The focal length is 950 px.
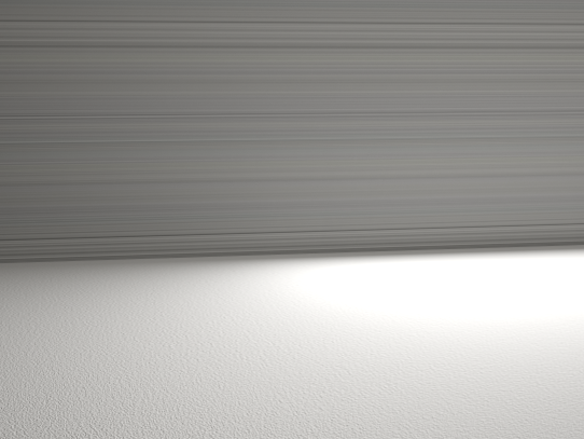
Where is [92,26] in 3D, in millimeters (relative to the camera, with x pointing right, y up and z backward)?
(-790, 764, -3710)

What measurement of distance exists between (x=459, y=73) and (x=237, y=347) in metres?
1.92

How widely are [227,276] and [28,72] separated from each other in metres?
1.13

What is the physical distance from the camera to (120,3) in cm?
372

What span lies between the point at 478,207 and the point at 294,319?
1501mm

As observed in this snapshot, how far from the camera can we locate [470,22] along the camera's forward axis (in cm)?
408

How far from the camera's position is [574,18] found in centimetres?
419

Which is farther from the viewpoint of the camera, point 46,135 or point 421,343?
point 46,135

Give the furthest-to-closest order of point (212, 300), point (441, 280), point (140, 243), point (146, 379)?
point (140, 243)
point (441, 280)
point (212, 300)
point (146, 379)

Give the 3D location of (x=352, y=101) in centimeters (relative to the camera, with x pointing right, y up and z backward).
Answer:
(25, 49, -402)

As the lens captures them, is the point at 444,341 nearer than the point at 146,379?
No

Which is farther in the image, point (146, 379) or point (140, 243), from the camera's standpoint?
point (140, 243)

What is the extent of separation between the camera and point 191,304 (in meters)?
3.17

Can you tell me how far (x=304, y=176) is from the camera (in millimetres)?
4016

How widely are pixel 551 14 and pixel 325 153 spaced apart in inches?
44.7

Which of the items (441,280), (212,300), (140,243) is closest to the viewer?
(212,300)

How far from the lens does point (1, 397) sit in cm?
225

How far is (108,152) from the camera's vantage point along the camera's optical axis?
3.80 metres

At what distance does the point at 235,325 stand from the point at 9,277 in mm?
1069

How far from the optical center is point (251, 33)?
3867 millimetres

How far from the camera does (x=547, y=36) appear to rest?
13.7 feet

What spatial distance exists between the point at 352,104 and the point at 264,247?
705mm

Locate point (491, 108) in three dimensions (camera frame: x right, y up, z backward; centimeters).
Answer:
(85, 48, -417)
